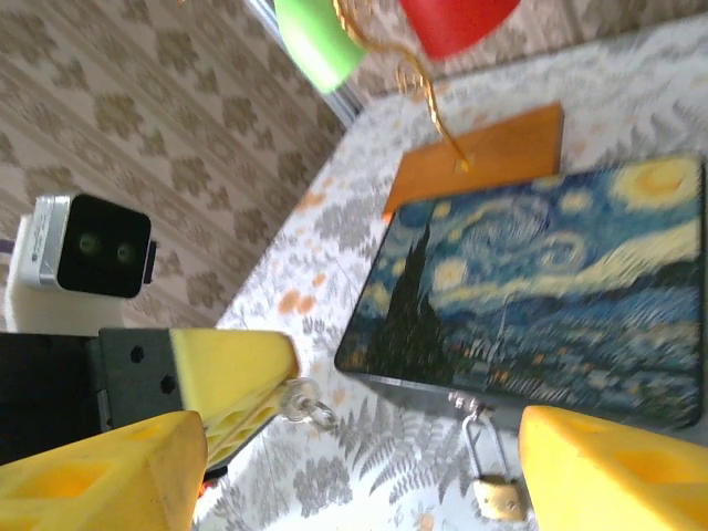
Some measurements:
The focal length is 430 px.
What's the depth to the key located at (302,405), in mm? It's 157 mm away.
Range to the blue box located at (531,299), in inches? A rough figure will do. Maybe 11 in.
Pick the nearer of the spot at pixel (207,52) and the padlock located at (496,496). Pretty sure it's the padlock located at (496,496).
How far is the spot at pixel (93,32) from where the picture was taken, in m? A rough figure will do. Maybe 0.61 m.
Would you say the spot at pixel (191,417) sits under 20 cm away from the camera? Yes
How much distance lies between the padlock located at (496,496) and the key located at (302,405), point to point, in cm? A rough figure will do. Around 20 cm, point to point.
